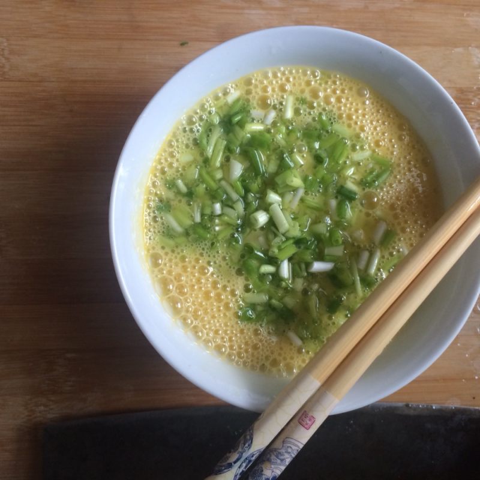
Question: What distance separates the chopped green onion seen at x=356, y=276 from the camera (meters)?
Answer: I'd estimate 0.222 meters.

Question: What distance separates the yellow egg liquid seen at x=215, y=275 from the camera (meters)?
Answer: I'd estimate 0.222 meters.

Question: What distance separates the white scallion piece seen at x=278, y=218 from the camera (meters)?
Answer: I'd estimate 0.217 meters.

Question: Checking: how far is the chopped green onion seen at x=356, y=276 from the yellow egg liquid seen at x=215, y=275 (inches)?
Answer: It comes to 1.7 inches.

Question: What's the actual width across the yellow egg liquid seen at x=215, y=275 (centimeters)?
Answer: I'd estimate 9.5 centimeters.

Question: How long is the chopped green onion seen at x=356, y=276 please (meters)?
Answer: Around 0.012 meters, longest side.

